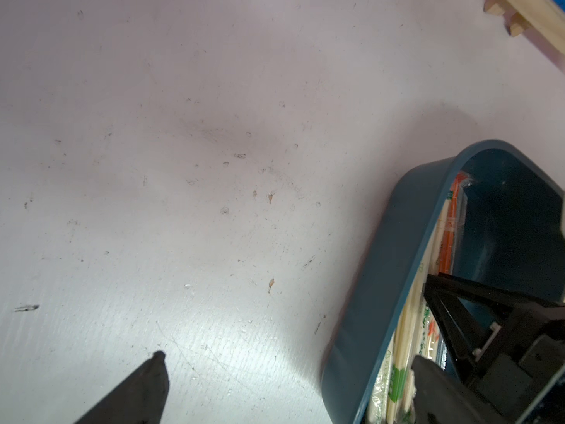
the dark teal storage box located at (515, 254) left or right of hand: Right.
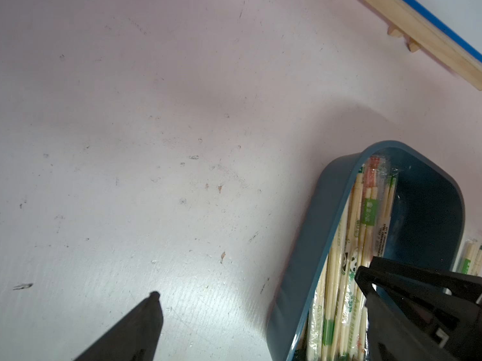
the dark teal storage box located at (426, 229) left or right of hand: Right.
